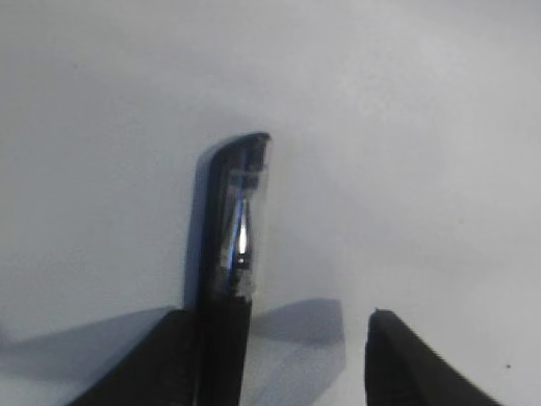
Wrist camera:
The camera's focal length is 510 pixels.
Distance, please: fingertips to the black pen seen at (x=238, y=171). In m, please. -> Right now, the black pen seen at (x=238, y=171) is 0.044m from the gripper tips.
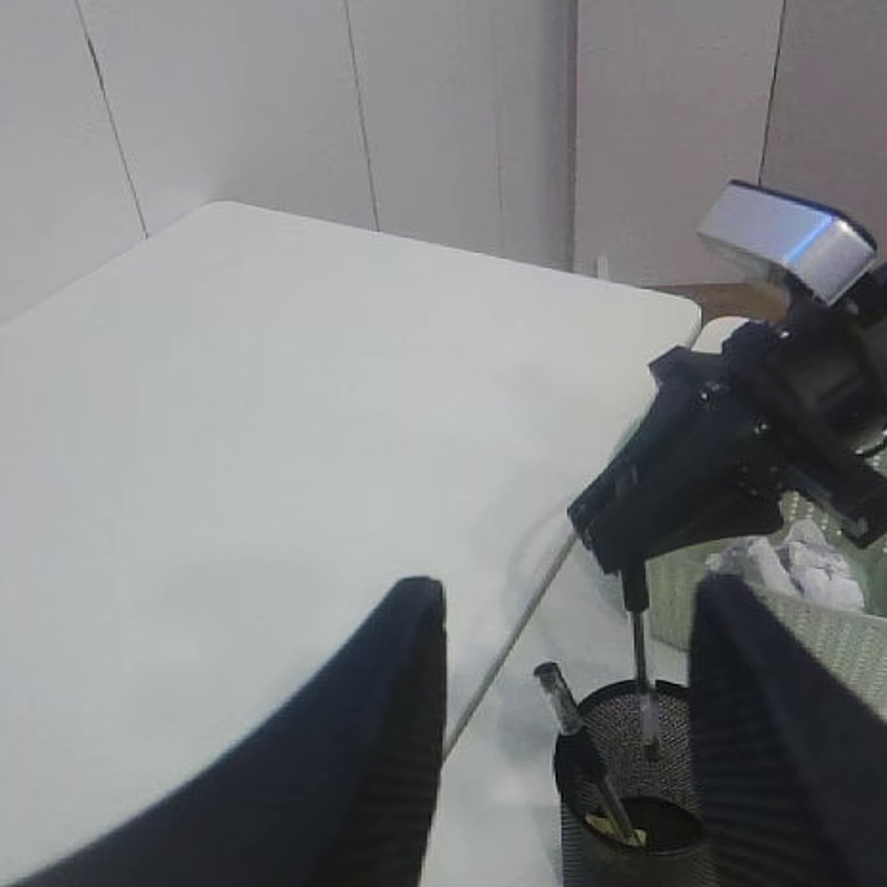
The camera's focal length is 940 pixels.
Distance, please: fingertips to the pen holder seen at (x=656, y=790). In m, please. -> Right now, the pen holder seen at (x=656, y=790) is 0.395m from the gripper tips.
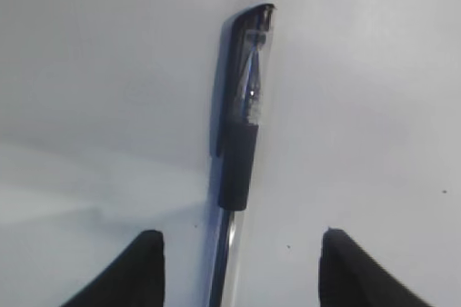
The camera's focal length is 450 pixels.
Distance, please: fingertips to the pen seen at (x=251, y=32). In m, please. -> Right now, the pen seen at (x=251, y=32) is 0.070m from the gripper tips.
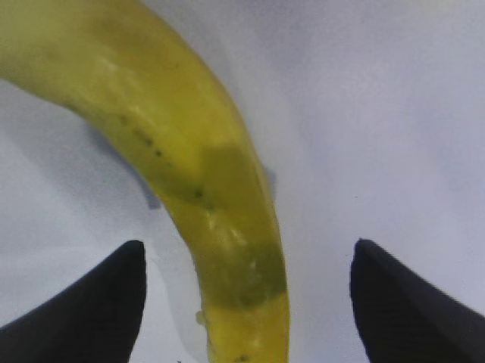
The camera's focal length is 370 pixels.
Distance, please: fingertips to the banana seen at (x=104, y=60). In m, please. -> Right now, the banana seen at (x=104, y=60) is 0.074m from the gripper tips.
